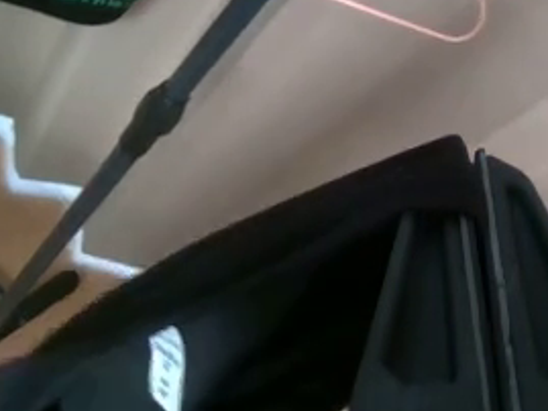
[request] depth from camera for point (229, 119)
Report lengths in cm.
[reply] About 96.1cm.
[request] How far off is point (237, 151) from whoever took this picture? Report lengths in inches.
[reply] About 39.5in.
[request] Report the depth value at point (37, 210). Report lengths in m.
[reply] About 1.392m.
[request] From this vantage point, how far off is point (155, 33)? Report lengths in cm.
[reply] About 94.6cm.
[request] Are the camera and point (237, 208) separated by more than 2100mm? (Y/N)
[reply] N.
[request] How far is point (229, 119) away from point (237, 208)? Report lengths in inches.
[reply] About 6.9in.
